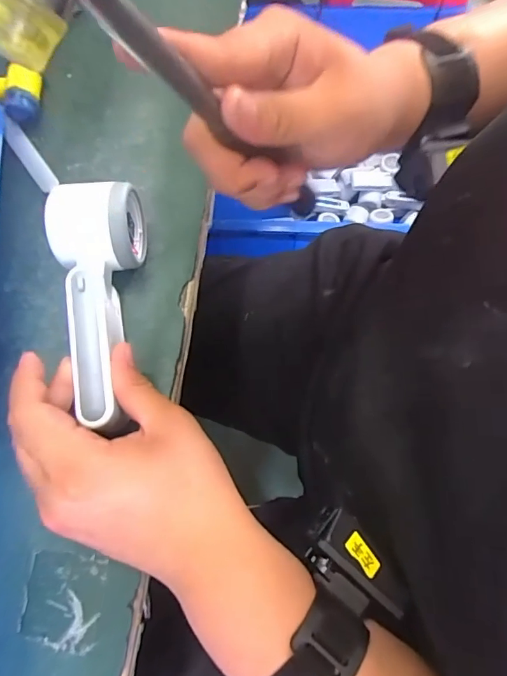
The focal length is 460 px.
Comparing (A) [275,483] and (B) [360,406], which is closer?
(B) [360,406]

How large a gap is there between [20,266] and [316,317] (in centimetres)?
26.3

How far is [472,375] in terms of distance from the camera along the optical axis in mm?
225

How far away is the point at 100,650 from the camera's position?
265mm

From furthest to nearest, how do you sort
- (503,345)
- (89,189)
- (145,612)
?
1. (89,189)
2. (145,612)
3. (503,345)

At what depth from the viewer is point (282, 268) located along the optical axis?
1.610 feet

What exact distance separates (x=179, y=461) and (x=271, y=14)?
0.225 meters

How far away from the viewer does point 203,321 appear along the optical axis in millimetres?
461

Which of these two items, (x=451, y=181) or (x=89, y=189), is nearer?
(x=451, y=181)

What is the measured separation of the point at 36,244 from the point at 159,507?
232mm

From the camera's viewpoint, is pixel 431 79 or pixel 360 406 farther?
pixel 360 406

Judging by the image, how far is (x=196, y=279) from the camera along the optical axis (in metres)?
0.346

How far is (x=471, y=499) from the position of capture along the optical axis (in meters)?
0.201

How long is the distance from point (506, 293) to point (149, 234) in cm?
24.8

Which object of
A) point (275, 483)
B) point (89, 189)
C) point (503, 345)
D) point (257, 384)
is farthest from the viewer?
point (275, 483)

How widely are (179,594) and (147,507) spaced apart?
5.9 centimetres

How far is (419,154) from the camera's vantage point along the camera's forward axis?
0.920 feet

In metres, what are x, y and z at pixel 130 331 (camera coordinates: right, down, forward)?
(-0.088, -0.004, 0.331)

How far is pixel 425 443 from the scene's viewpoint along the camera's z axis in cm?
24.3

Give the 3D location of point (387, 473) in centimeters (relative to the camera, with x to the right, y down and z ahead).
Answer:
(8.0, 8.1, 27.5)

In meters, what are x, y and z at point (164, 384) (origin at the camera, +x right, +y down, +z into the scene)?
(-0.061, 0.032, 0.318)

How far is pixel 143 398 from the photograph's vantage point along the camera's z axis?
270 mm

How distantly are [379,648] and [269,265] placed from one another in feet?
1.149
